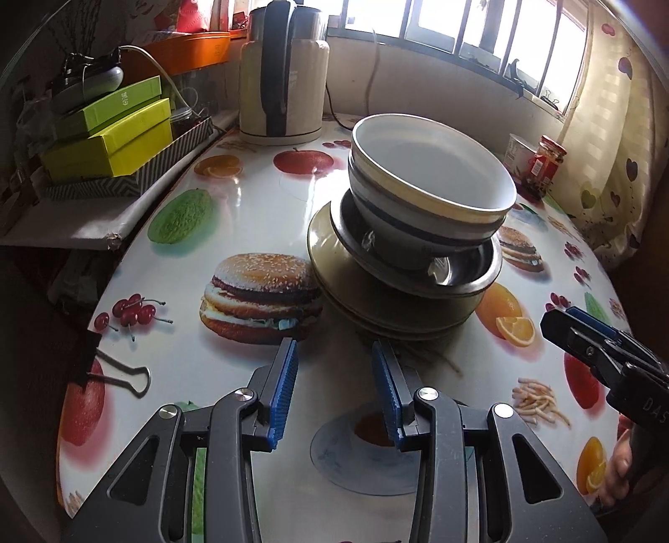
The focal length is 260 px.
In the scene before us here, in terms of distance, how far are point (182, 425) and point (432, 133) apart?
0.229m

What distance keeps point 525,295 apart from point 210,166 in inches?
16.52

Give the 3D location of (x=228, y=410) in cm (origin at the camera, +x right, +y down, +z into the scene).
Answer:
(-3.2, 4.0, 6.8)

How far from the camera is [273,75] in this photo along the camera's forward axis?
0.223 m

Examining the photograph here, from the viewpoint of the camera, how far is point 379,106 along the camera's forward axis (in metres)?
0.512

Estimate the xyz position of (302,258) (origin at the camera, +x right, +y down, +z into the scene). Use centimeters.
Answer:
(-2.6, -1.9, 21.4)

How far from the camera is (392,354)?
10.1cm

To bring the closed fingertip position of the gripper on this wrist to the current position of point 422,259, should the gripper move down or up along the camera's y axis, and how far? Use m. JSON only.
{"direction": "up", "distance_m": 0.048}

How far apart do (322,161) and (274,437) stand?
33.7 cm

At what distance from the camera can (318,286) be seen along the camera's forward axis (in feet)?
0.651

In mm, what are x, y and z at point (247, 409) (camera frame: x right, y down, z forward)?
(-27, 41, 71)

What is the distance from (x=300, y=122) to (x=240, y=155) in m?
0.104

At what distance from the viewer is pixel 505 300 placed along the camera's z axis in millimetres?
211

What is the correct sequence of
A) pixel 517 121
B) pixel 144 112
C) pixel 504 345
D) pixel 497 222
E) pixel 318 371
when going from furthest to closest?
pixel 517 121
pixel 144 112
pixel 504 345
pixel 318 371
pixel 497 222

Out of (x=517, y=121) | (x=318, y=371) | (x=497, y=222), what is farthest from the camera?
(x=517, y=121)

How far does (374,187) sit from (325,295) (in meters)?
0.083

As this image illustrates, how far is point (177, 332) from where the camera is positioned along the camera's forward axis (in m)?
0.161

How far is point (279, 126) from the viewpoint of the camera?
0.329m

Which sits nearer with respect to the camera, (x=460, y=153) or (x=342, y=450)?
(x=342, y=450)

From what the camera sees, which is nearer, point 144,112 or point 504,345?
point 504,345

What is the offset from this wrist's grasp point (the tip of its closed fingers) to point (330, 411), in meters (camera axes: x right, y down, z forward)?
(-0.001, 0.045, 0.012)

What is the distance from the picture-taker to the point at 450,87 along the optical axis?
44.6 centimetres

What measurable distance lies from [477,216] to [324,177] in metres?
0.229

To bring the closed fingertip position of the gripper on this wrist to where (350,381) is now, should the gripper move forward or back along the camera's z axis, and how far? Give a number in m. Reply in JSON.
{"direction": "forward", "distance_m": 0.025}

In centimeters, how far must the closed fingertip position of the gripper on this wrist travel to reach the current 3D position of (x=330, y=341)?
4.2

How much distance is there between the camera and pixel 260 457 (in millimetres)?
120
